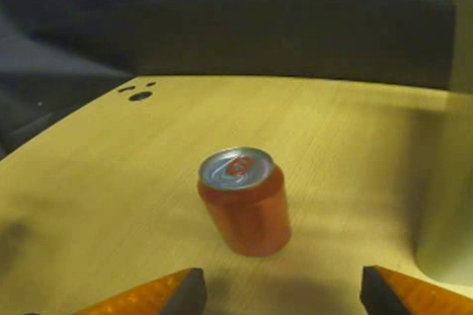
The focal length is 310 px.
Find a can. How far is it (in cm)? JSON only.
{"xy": [245, 199], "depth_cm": 21.8}
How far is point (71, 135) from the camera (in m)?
0.57
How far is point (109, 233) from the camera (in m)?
0.32
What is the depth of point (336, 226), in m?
0.30
